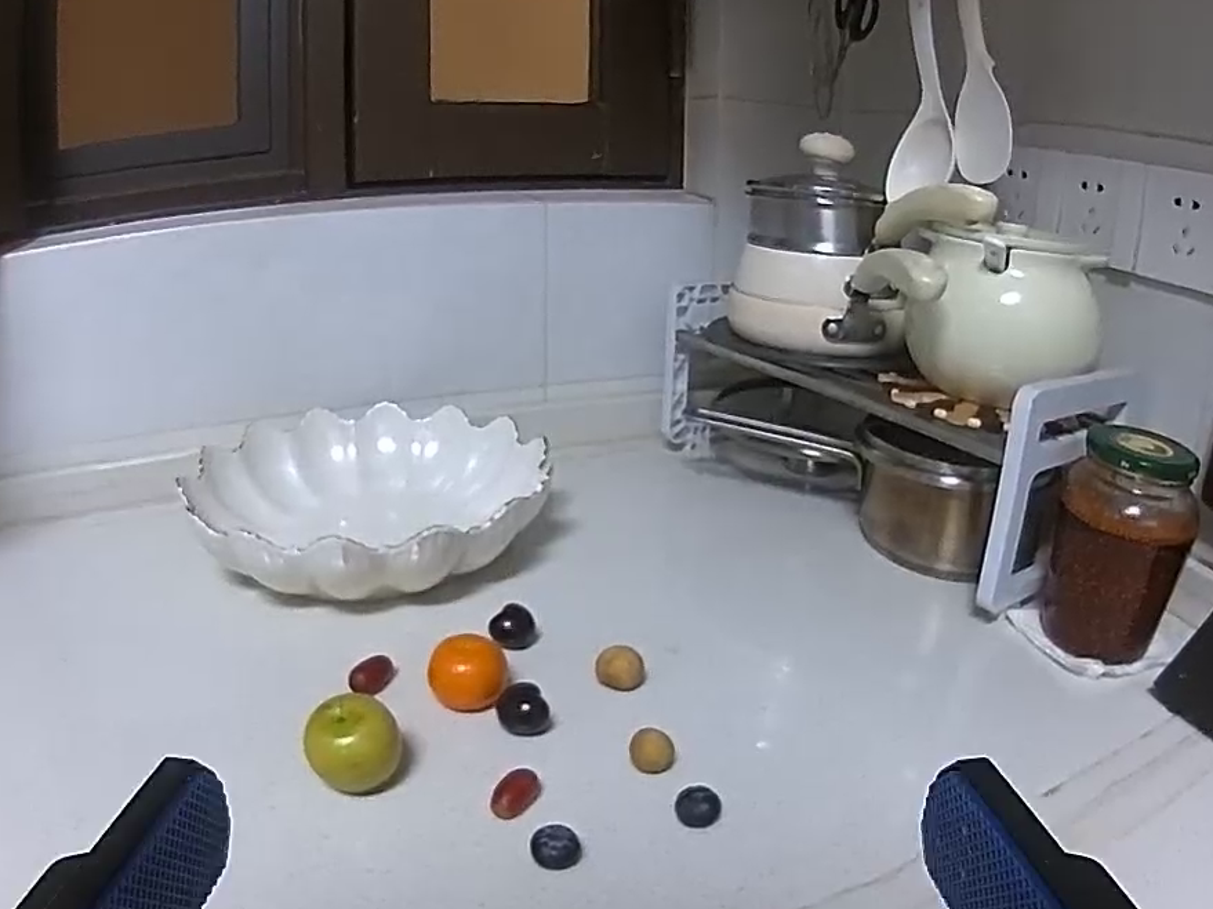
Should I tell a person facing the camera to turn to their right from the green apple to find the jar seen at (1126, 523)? No
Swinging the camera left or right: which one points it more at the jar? Right
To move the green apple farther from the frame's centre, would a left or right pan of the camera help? Right
